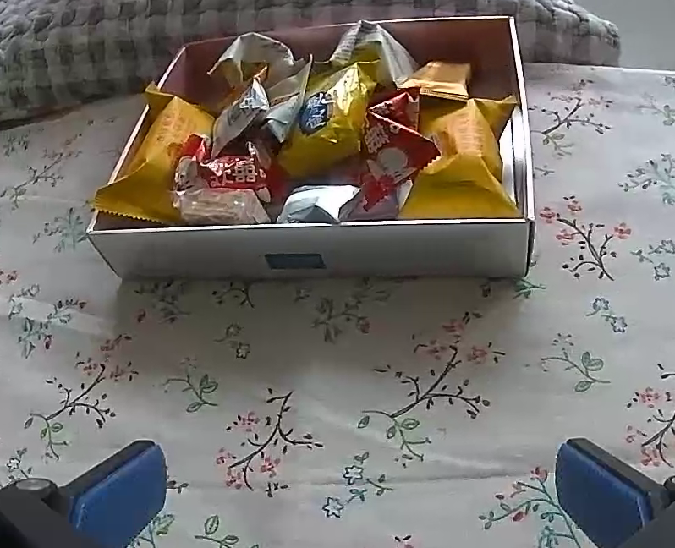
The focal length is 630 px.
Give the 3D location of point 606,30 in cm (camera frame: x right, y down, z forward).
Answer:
(20.9, -19.3, 43.7)

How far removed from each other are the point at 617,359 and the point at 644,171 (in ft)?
0.462

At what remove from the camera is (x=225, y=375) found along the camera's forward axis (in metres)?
0.333

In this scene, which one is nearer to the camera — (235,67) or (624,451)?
(624,451)

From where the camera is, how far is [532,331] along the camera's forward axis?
312mm

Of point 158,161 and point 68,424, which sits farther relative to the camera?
point 158,161

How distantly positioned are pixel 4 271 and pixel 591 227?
39.5 cm

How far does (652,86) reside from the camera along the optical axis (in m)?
0.409

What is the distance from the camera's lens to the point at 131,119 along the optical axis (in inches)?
19.06

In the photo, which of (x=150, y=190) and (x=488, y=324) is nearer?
(x=488, y=324)

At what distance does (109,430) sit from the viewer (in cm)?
32.4

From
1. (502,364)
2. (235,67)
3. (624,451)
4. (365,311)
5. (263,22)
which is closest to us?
(624,451)

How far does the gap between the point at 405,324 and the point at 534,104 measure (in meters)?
0.197

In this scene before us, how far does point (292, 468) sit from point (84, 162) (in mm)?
305

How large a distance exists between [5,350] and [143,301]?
0.104 metres

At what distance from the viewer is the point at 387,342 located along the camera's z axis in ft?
1.055

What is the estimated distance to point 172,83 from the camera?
44.9cm

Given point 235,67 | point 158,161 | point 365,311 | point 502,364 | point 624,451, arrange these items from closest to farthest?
point 624,451, point 502,364, point 365,311, point 158,161, point 235,67

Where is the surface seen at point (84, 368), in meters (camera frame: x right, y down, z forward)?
(-0.151, 0.055, 0.352)

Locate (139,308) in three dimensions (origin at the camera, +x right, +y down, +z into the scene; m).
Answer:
(-0.121, 0.020, 0.371)

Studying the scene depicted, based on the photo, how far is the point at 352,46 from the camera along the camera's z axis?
0.393 m

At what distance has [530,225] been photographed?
29.5 centimetres
